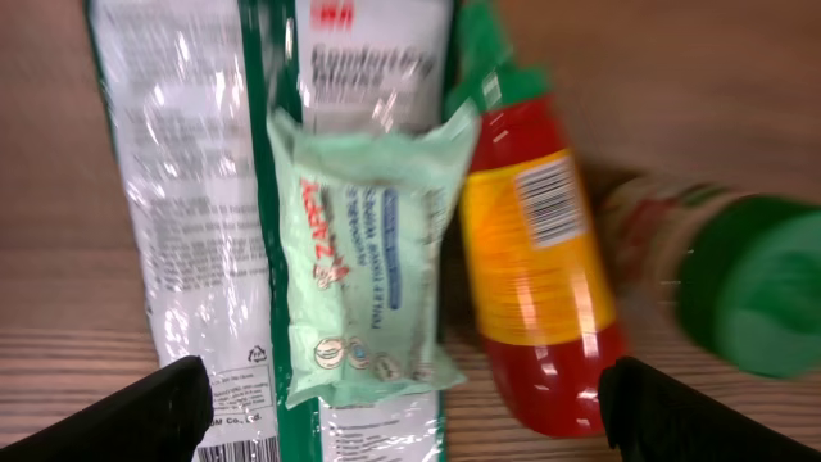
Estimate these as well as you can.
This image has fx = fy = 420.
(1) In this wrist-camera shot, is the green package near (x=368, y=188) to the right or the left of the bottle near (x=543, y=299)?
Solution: left
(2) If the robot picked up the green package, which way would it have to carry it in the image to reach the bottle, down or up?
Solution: down
